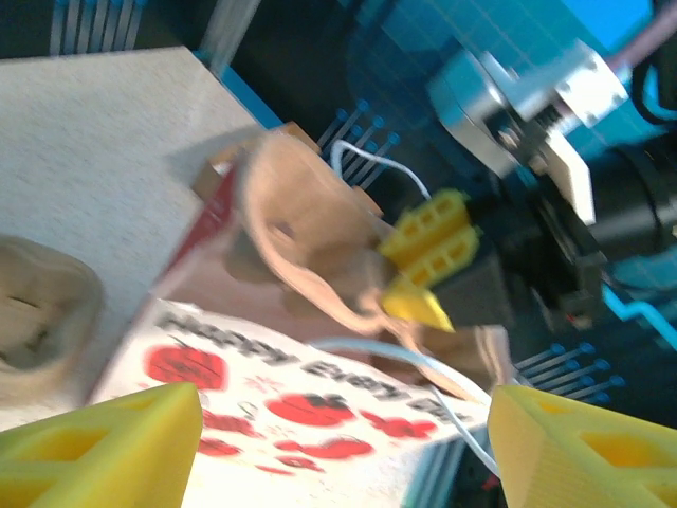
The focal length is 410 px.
Please identify which of the surface at x=664, y=202 and the surface at x=40, y=145 is nearest the camera.

The surface at x=664, y=202.

how far the surface at x=638, y=147 from the surface at x=84, y=57
I need it in millimeters.

652 mm.

Say the depth of the surface at x=471, y=351. I need it in millimeters.

270 mm.

How far into the scene is the surface at x=638, y=147, counting from the camera? I need it in millimeters.

193 mm.

Okay, the surface at x=150, y=210 versus the surface at x=129, y=416: which one's closer to the camera?

The surface at x=129, y=416.

